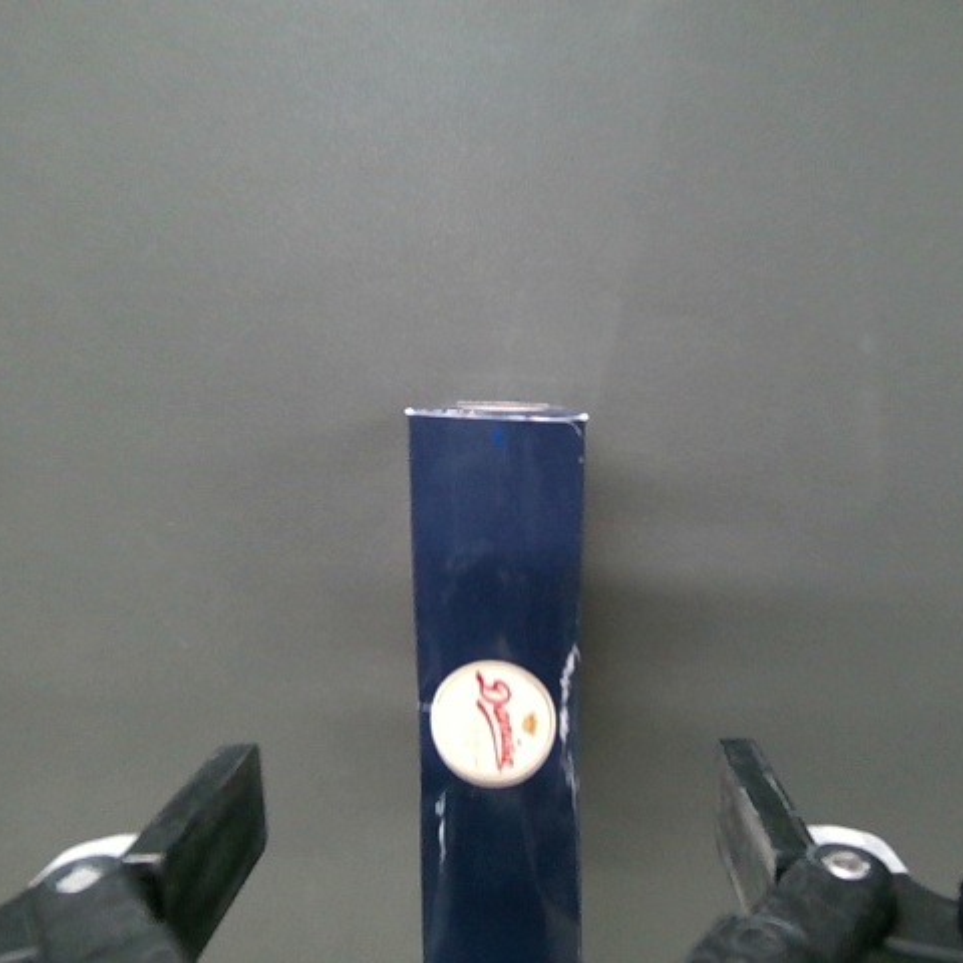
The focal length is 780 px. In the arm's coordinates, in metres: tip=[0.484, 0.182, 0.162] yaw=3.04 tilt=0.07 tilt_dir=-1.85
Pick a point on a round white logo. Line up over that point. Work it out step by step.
Round white logo: pixel (496, 693)
Spot straight below the gripper: (489, 681)
Offset right in the image ≈ 0.002 m
Offset up in the image ≈ -0.003 m
Image right, in the arm's axes = (cos(yaw), sin(yaw)) = (cos(3.04), sin(3.04)) = (-0.995, 0.101)
Image up, in the arm's axes = (-sin(yaw), cos(yaw)) = (-0.101, -0.995)
Move = offset right × image right + offset up × image up = 0.002 × (-0.995, 0.101) + (-0.003) × (-0.101, -0.995) = (-0.002, 0.003) m
Target = tip + move = (0.484, 0.182) + (-0.002, 0.003) = (0.482, 0.185) m
Length of the move = √((-0.002)² + 0.003²) = 0.004 m
Lined up before moving (within 0.02 m)? 0.004 < 0.02, so yes
